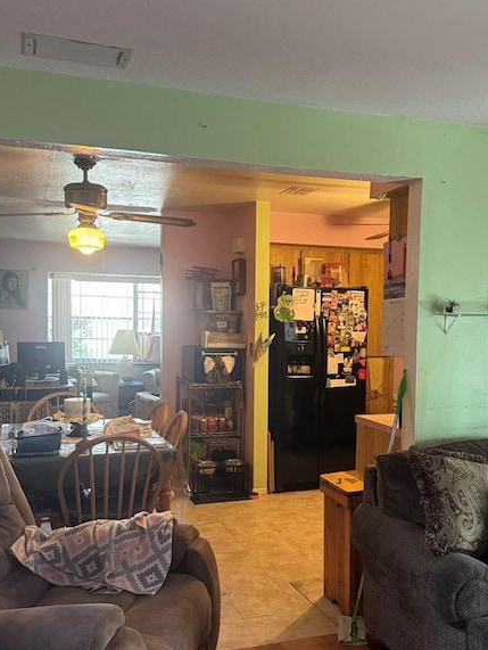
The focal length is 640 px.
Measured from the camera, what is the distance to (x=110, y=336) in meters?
8.80

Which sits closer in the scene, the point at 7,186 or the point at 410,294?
the point at 410,294

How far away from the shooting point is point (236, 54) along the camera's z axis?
2.30 m

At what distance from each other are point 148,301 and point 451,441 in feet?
21.0

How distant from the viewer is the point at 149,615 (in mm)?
2048

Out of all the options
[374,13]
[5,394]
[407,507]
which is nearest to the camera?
[374,13]

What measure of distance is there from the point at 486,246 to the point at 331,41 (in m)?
1.42

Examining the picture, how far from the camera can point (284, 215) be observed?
556cm

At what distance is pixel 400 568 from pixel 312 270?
351 cm

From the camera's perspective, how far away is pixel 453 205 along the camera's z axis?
10.0 ft

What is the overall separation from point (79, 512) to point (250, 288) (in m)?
2.54

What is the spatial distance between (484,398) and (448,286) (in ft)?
1.96

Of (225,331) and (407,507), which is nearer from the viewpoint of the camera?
(407,507)

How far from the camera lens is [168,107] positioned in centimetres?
267

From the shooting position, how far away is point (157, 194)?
16.3 feet

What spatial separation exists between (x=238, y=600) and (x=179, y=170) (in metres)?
2.53

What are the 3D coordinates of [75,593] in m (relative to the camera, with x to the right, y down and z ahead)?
(-0.59, 0.94, 2.23)

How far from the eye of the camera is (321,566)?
3.65 meters

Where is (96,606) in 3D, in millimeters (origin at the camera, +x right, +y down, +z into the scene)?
(-403, 768, 1740)

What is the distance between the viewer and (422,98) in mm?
2714

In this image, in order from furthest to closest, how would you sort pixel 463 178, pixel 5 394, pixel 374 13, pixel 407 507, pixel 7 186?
pixel 5 394, pixel 7 186, pixel 463 178, pixel 407 507, pixel 374 13

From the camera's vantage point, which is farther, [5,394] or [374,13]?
[5,394]

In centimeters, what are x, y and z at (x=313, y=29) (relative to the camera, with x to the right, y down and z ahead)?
(22, -94, 208)
